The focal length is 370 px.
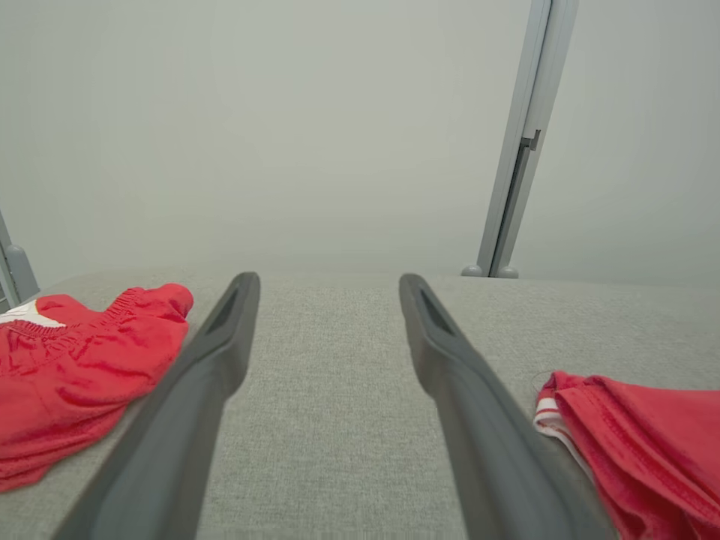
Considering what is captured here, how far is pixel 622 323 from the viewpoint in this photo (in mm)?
360

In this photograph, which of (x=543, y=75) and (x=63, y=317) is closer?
(x=63, y=317)

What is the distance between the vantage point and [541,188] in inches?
26.52

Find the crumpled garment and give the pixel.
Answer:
[26,383]

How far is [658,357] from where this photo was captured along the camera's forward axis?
0.312m

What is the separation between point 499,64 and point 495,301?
41.5 centimetres

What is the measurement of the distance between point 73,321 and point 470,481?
36.8 cm

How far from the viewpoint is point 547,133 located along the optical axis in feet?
2.067

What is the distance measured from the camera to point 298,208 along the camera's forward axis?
690 millimetres

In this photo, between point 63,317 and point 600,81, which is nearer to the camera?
point 63,317

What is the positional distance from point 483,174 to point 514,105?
0.120 meters

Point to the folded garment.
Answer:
(701, 443)

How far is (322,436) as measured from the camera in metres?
0.229

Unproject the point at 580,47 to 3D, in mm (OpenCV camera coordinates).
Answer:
(347, -350, 570)

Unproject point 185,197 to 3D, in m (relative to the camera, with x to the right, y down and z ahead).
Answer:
(-0.333, -0.138, 0.680)

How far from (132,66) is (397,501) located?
721 mm

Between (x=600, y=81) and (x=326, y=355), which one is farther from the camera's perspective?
(x=600, y=81)

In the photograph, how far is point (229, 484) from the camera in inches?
7.89

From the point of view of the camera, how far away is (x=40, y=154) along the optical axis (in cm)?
64.0
